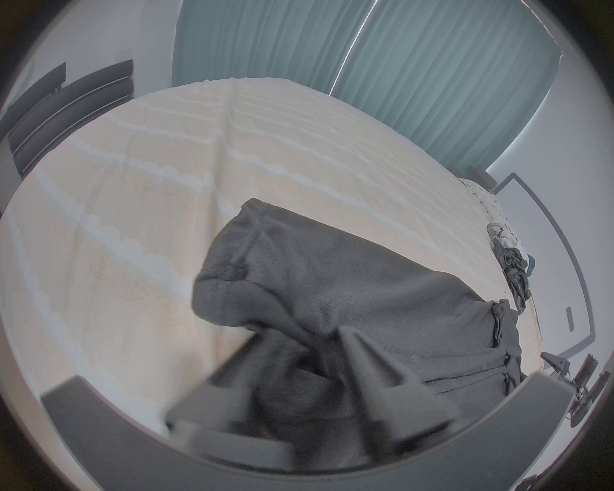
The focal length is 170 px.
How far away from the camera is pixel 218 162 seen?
0.15m

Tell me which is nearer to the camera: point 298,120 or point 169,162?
point 169,162

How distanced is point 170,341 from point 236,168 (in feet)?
0.52

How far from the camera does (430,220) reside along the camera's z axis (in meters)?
0.26

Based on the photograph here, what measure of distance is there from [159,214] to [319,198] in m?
0.14

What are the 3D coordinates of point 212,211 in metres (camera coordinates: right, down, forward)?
(-0.071, -0.026, 0.116)

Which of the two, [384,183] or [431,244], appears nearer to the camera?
[431,244]

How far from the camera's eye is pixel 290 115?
0.996ft

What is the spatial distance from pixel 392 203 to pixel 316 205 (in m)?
0.14

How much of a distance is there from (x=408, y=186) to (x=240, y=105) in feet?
1.27

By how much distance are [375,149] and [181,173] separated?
41.5 centimetres

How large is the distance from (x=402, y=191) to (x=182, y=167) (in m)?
0.33

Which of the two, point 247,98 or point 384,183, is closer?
point 384,183

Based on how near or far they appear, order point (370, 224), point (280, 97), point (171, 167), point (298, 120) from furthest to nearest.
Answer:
point (280, 97)
point (298, 120)
point (370, 224)
point (171, 167)

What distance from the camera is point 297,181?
6.89 inches

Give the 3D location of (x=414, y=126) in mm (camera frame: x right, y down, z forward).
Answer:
(951, -1046, 1092)

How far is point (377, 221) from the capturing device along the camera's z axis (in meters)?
0.19

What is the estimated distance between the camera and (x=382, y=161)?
0.32 metres

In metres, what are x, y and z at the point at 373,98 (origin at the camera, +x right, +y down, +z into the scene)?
(0.553, -1.198, 1.011)

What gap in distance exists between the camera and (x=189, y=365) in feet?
0.20

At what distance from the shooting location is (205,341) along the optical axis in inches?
2.85

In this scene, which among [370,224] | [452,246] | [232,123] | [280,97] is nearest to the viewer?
[370,224]

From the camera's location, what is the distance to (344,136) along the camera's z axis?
0.33 meters
